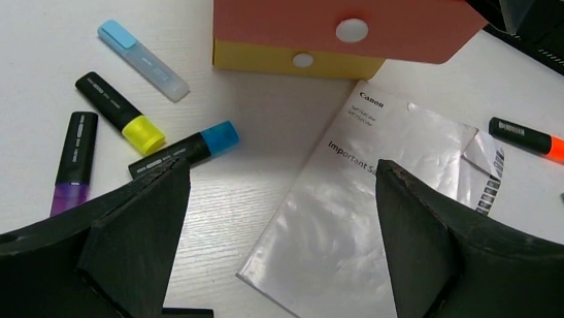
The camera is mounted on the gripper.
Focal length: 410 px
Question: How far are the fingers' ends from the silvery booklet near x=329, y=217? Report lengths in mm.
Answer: ~260 mm

